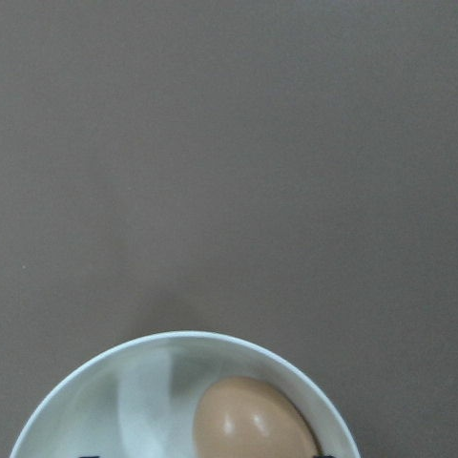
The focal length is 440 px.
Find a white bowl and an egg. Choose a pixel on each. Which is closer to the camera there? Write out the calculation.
White bowl: at (126, 405), depth ≈ 18.4 cm
Egg: at (244, 419), depth ≈ 15.9 cm
Depths: 15.9 < 18.4
Answer: egg
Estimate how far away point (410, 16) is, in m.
0.220
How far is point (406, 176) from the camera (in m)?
0.210
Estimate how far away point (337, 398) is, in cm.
19.8
